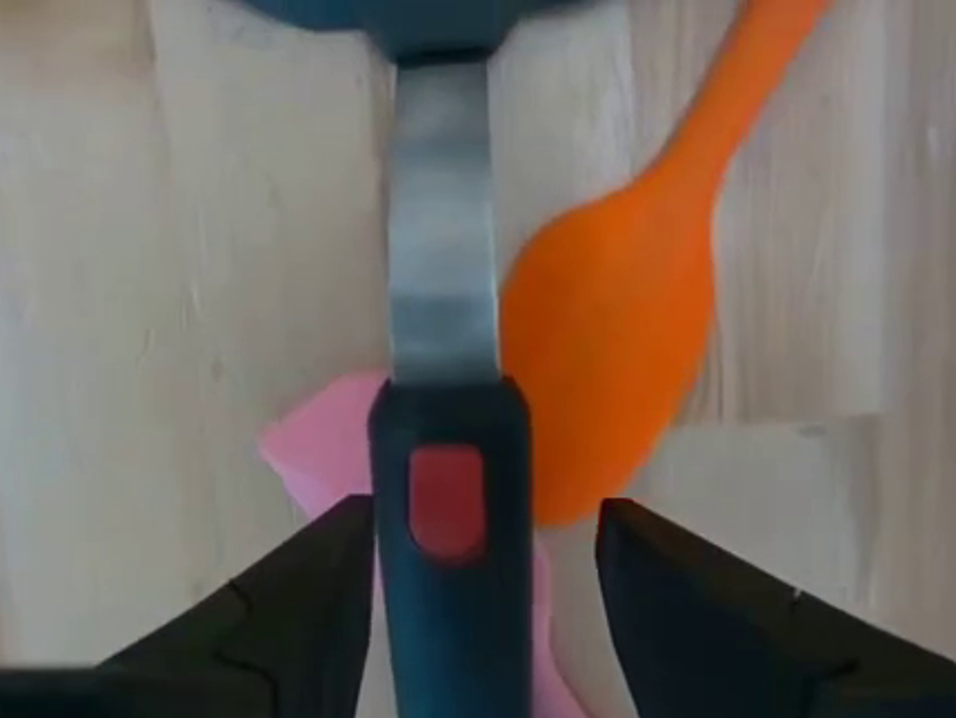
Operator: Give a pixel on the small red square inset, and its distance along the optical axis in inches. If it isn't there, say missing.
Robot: (447,501), 4.4 inches
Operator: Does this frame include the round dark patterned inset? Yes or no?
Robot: no
